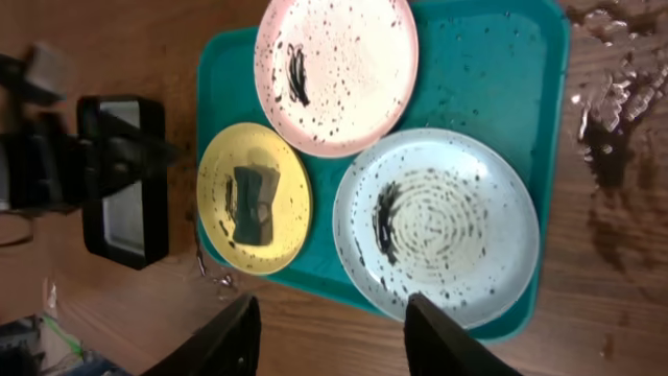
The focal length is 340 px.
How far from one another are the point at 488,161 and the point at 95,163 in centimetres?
31.3

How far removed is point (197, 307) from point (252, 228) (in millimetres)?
202

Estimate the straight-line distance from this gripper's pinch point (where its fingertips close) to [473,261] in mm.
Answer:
250

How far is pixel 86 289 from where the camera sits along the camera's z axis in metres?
0.709

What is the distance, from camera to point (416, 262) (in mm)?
333

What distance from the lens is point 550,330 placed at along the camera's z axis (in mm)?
286

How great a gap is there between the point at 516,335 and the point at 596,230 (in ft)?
0.373

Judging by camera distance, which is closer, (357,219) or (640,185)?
(640,185)

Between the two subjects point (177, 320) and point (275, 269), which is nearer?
point (275, 269)

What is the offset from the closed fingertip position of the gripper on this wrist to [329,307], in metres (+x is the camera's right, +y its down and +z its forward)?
(-0.002, 0.108, 0.305)

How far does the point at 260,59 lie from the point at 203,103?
0.410ft

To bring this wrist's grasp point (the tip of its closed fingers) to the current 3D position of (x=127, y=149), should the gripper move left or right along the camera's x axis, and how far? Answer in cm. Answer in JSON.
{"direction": "left", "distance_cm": 16.0}

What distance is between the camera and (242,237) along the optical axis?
17.22 inches

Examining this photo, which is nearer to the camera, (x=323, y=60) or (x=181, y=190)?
(x=323, y=60)

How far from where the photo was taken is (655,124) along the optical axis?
241 millimetres

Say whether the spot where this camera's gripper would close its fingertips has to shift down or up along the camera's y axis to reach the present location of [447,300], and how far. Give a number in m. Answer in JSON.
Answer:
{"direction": "down", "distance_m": 0.074}

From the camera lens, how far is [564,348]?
282 mm

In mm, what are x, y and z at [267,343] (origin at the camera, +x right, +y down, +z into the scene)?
(-85, 211, 455)

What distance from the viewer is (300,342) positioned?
1.399 ft

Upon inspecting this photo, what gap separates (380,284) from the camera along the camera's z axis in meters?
0.354

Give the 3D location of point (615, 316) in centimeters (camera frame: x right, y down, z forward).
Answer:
(22.3, 10.2, 26.3)

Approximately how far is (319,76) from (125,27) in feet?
1.319

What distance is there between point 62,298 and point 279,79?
0.780 m

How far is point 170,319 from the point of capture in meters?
0.564

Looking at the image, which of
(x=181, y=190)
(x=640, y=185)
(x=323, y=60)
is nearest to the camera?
(x=640, y=185)

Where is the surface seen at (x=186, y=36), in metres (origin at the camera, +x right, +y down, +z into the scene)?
(-0.206, -0.214, 0.478)

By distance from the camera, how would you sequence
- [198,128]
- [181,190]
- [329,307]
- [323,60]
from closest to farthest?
[323,60], [329,307], [198,128], [181,190]
